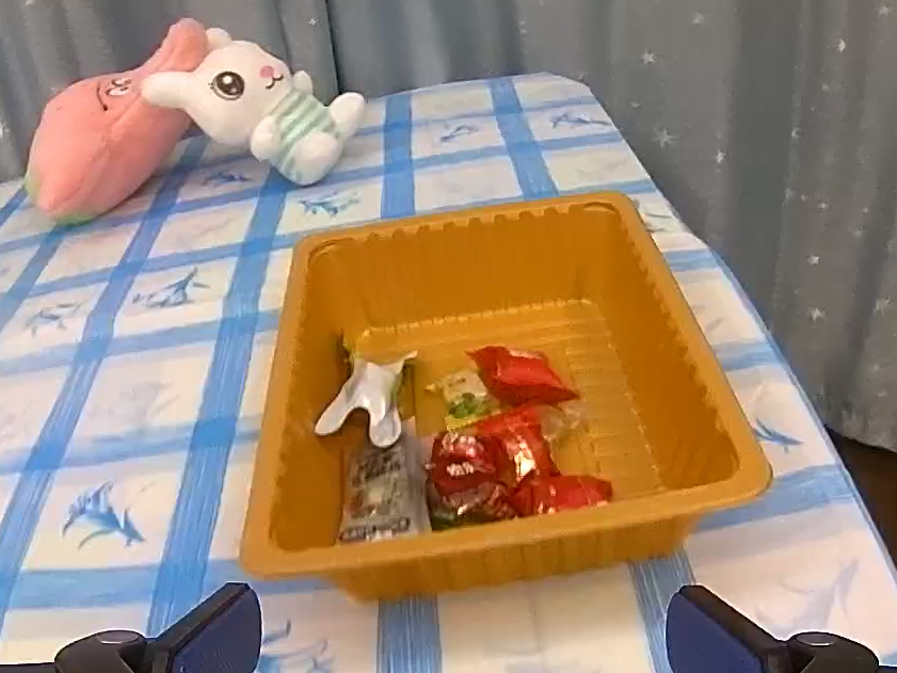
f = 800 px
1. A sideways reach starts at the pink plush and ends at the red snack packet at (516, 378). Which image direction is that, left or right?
Right.
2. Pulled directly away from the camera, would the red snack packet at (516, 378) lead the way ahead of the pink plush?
No.
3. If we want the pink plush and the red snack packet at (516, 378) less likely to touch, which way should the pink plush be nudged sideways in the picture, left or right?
Left.
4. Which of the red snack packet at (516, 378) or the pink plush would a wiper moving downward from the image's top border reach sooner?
The pink plush.
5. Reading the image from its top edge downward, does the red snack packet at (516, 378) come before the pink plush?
No.
